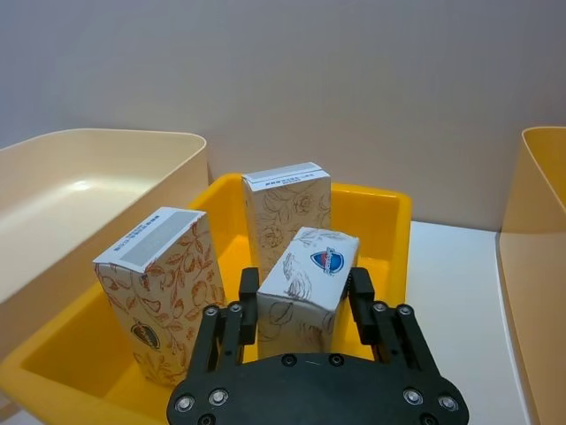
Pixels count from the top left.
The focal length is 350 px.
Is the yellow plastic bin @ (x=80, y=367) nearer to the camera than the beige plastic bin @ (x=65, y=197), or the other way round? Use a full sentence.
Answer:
Checking the beige plastic bin @ (x=65, y=197) against the yellow plastic bin @ (x=80, y=367), the one with less depth is the yellow plastic bin.
